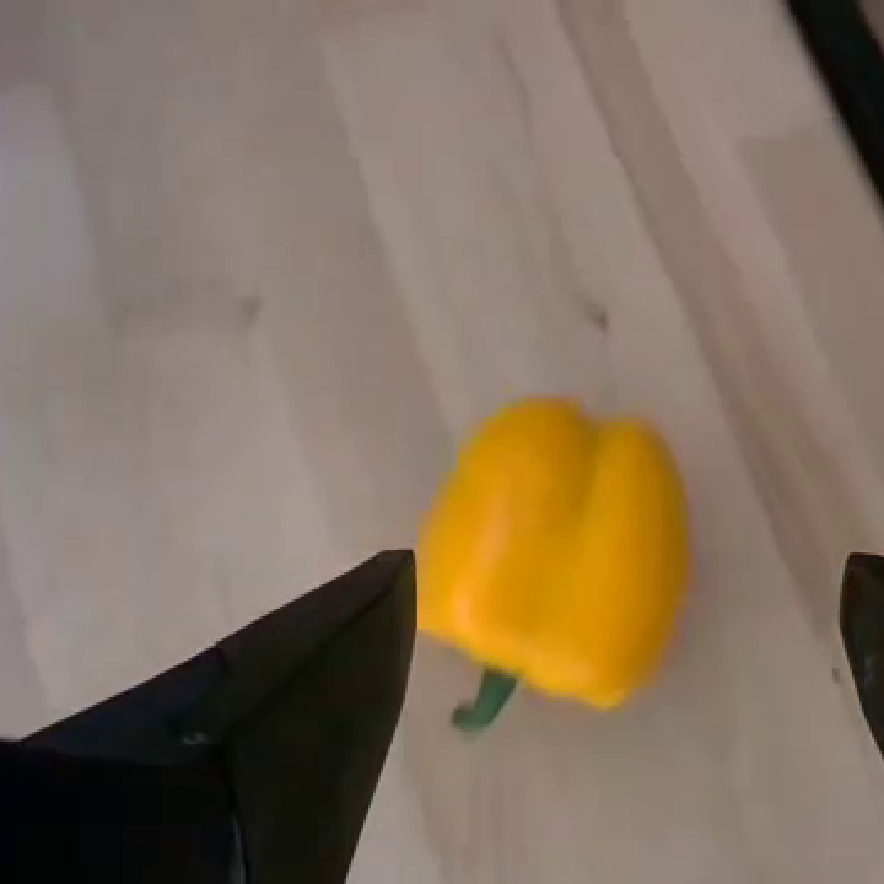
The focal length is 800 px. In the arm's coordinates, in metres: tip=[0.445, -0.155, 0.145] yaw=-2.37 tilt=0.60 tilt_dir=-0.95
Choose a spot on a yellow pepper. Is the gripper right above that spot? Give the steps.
Yellow pepper: pixel (556, 553)
Where the gripper would land: (570, 615)
Error right in the picture ≈ -0.004 m
Error up in the picture ≈ 0.015 m
Picture right, in the arm's axes = (cos(yaw), sin(yaw)) = (cos(-2.37), sin(-2.37)) = (-0.717, -0.697)
Picture up, in the arm's axes = (-sin(yaw), cos(yaw)) = (0.697, -0.717)
Move = error right * picture right + error up * picture up = -0.004 * (-0.717, -0.697) + 0.015 * (0.697, -0.717) = (0.013, -0.008) m
Goal = tip + move = (0.445, -0.155) + (0.013, -0.008) = (0.458, -0.163) m
Distance to move = sqrt(0.013^2 + (-0.008)^2) = 0.015 m
Lined up (within 0.02 m)? 0.015 < 0.02, so yes
